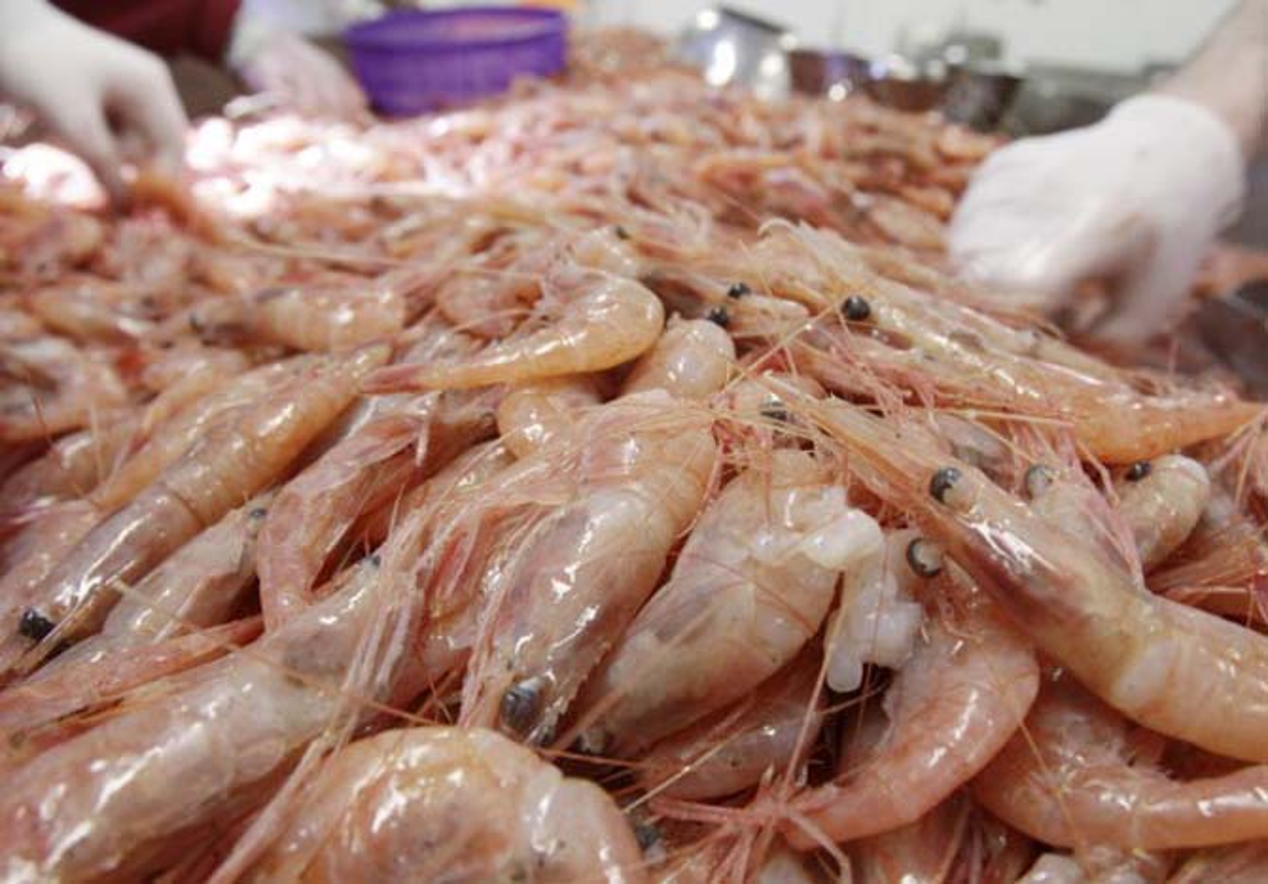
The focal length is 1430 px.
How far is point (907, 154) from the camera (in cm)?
67.1
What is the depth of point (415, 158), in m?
0.70
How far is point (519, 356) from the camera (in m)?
0.35
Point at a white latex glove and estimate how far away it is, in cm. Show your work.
Location: (1104, 212)
Edge pixels: (952, 254), (1240, 171)
Span in pixels = sqrt((1240 - 952)**2 + (254 - 171)**2) = 300 px
Physical span ~ 10.7 cm
Depth = focal length * physical span / span in pixels = 1430 * 10.7 / 300 = 51.0 cm
